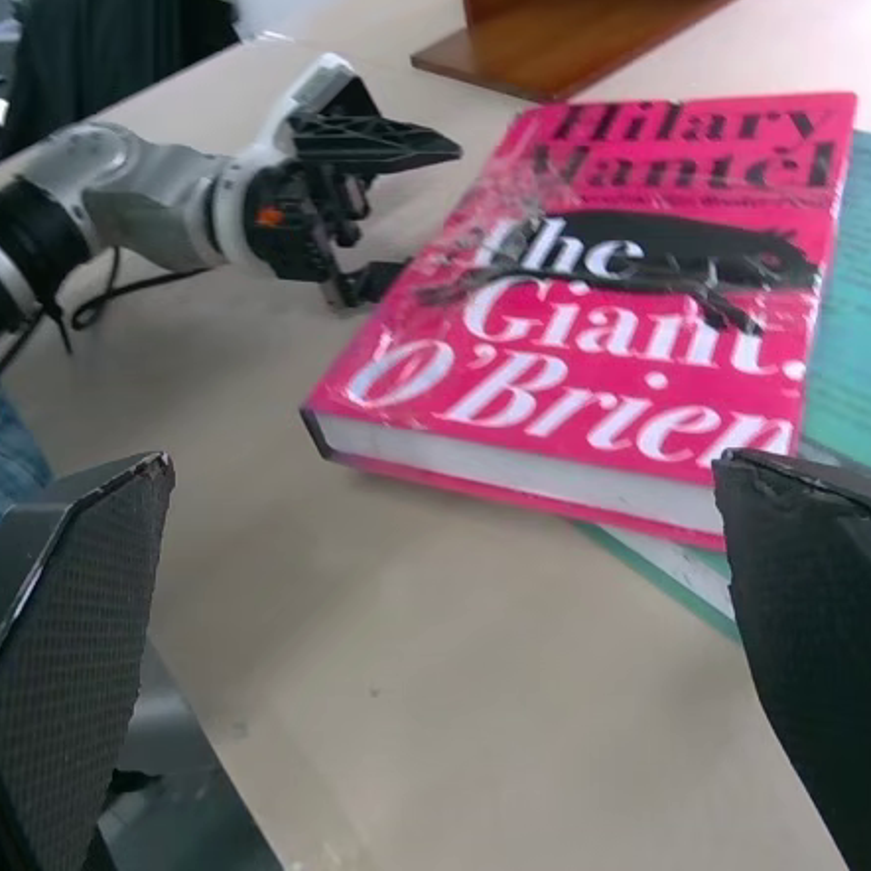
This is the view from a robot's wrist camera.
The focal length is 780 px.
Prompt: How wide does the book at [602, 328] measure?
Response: 0.143 m

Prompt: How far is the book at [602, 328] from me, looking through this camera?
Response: 0.254 m

